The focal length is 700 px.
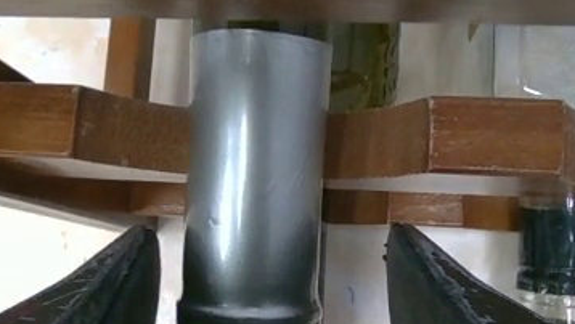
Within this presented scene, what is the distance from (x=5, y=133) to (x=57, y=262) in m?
0.162

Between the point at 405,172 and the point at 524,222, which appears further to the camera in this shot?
the point at 524,222

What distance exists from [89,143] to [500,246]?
188 millimetres

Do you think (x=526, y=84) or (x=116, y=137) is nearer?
(x=116, y=137)

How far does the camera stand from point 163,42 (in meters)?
0.281

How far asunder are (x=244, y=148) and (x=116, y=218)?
12.5 centimetres

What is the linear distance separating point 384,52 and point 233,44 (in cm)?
12.8

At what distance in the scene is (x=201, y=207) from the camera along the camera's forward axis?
133mm

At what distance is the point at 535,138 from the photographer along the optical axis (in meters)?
0.132

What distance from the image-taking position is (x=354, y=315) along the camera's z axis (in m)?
0.277

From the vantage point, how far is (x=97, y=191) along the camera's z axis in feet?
0.710

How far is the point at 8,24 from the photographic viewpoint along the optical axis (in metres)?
0.308

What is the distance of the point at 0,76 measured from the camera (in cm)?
14.9

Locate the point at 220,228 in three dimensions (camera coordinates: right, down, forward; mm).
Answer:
(-12, 12, 130)

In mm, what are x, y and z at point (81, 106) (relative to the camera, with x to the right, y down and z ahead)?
(-41, -11, 139)

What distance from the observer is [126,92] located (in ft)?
0.845

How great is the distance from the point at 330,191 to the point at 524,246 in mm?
70

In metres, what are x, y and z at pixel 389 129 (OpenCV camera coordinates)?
(0.021, -0.007, 0.142)

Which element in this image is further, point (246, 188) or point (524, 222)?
point (524, 222)

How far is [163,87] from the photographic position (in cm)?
28.1

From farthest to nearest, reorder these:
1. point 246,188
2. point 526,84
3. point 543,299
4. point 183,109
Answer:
point 526,84
point 543,299
point 183,109
point 246,188

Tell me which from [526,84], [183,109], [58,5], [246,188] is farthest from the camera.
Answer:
[526,84]

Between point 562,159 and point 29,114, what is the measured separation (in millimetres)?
105
